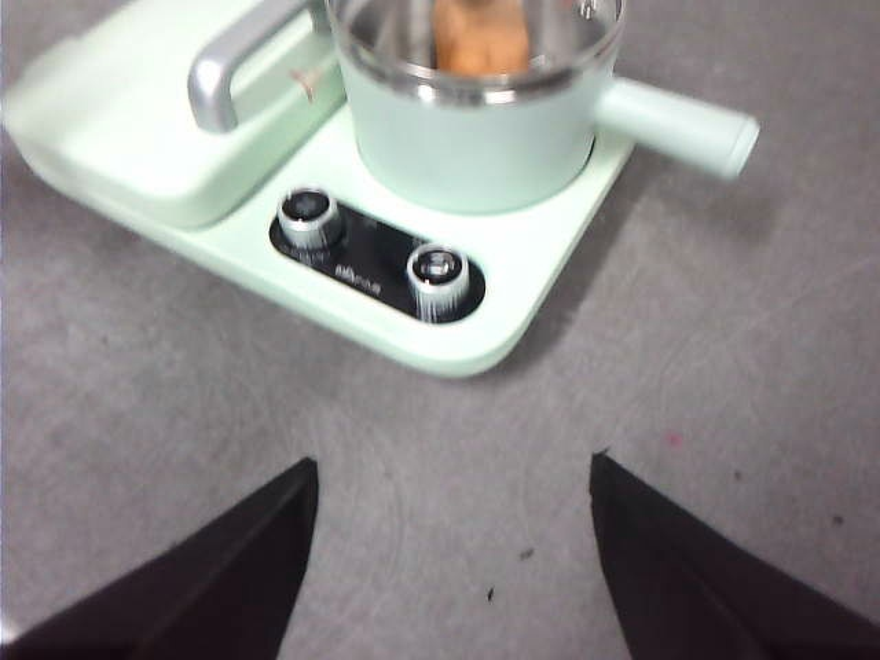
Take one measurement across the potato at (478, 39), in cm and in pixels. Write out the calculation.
True span ≈ 5.4 cm
Edge pixels: (435, 39), (528, 39)
Span in pixels = 528 - 435 = 93 px
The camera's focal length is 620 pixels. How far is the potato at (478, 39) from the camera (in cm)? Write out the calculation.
Distance from the camera = focal length * true span / span in pixels = 620 * 5.4 / 93 = 36.0 cm
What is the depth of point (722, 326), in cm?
38.7
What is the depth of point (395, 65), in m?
0.299
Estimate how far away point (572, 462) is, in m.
0.343
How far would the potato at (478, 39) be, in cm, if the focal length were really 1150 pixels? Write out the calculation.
Distance from the camera = focal length * true span / span in pixels = 1150 * 5.4 / 93 = 66.8 cm
